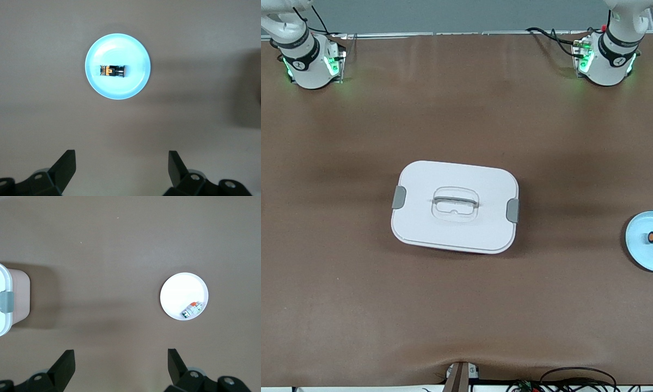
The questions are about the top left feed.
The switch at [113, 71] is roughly 2.8 centimetres across.
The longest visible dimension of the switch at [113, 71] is 6.5 centimetres.
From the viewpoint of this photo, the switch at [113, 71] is 43.2 centimetres away.
